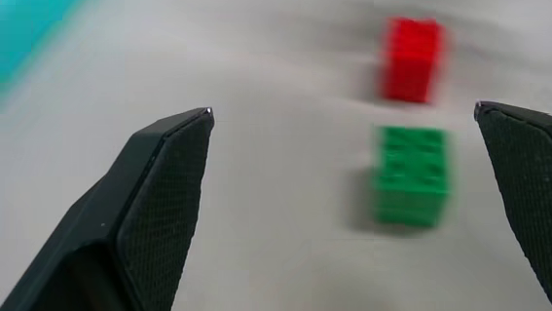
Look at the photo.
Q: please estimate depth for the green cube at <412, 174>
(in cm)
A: Approx. 15.4 centimetres
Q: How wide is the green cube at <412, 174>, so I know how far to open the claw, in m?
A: Approx. 0.029 metres
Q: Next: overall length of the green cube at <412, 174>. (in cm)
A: Approx. 4.5 centimetres
